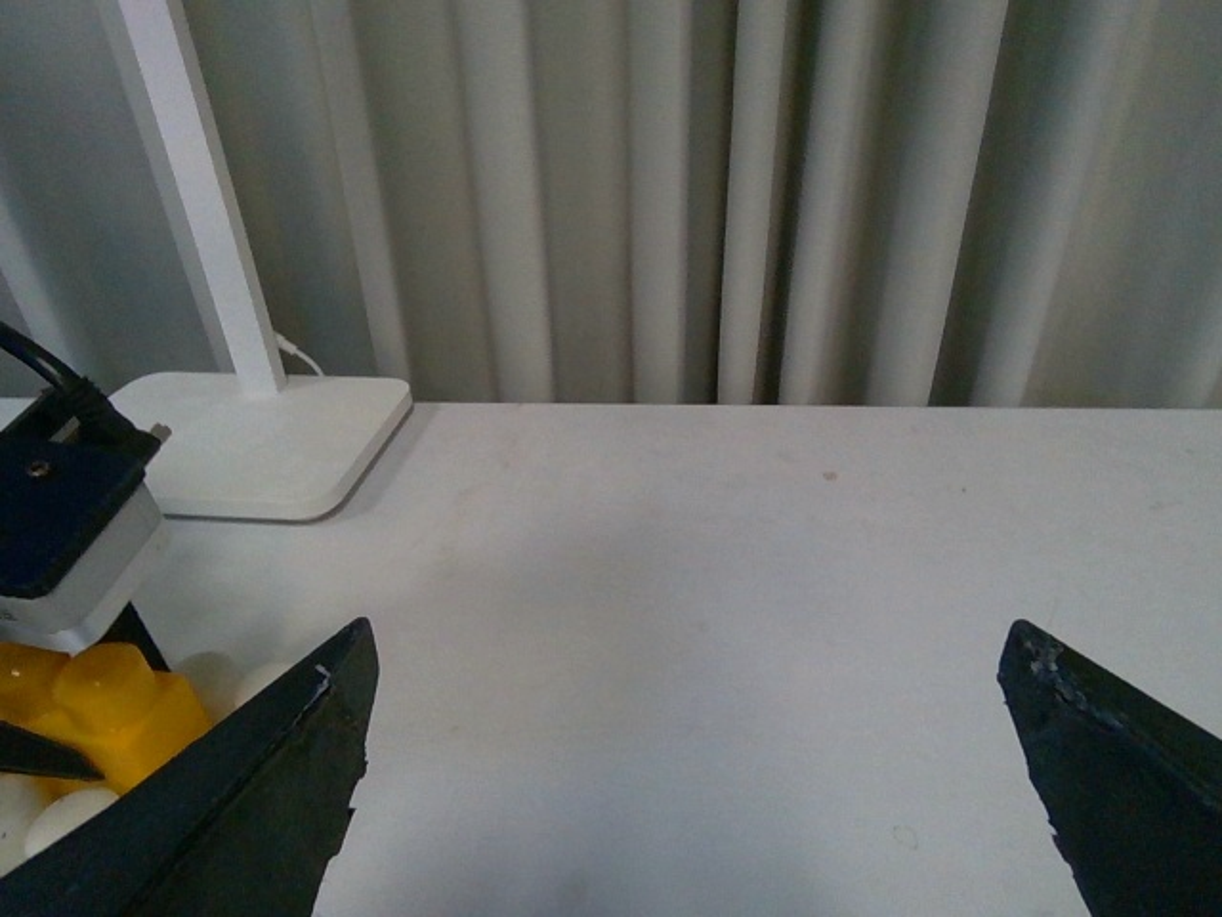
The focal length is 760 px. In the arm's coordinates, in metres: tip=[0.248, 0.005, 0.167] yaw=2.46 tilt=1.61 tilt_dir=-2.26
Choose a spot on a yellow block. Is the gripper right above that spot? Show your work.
Yellow block: pixel (105, 707)
Spot straight below the gripper: below the picture
Error right in the picture ≈ -0.164 m
Error up in the picture ≈ 0.089 m
Picture right, in the arm's axes = (cos(yaw), sin(yaw)) = (cos(2.46), sin(2.46)) = (-0.777, 0.630)
Picture up, in the arm's axes = (-sin(yaw), cos(yaw)) = (-0.630, -0.777)
Move = error right × picture right + error up × picture up = -0.164 × (-0.777, 0.630) + 0.089 × (-0.630, -0.777) = (0.071, -0.172) m
Goal = tip + move = (0.248, 0.005) + (0.071, -0.172) = (0.319, -0.167) m
Length of the move = √(0.071² + (-0.172)²) = 0.186 m
Lined up (within 0.02 m)? 0.186 ≥ 0.02, so no
